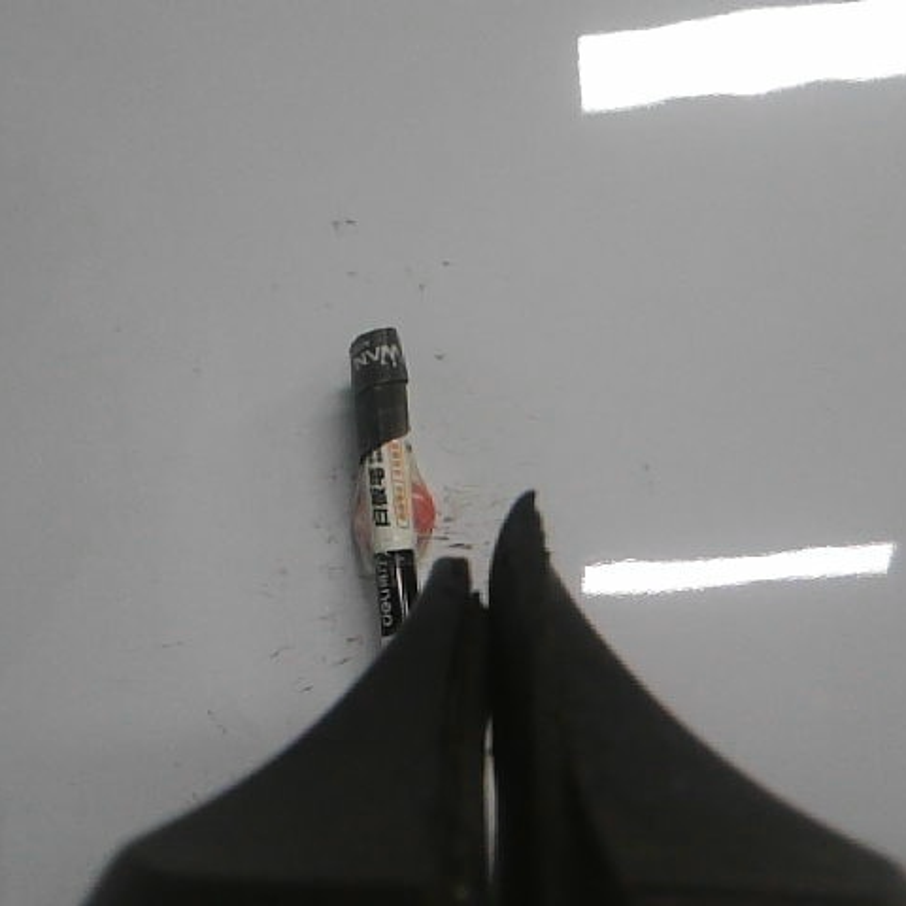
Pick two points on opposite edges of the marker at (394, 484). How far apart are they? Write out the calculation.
Physical size: about 2.4 cm
Endpoints: (358, 485), (424, 484)
Size in pixels = sqrt((424 - 358)^2 + (485 - 484)^2) = 66 px
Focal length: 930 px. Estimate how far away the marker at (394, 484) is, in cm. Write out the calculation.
Distance = focal length * physical size / size in pixels = 930 * 2.4 / 66 = 33.8 cm
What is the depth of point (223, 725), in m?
0.329
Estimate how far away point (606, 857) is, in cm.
5.8
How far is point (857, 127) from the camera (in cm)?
37.6
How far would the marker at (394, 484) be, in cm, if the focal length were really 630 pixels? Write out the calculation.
Distance = focal length * physical size / size in pixels = 630 * 2.4 / 66 = 22.9 cm
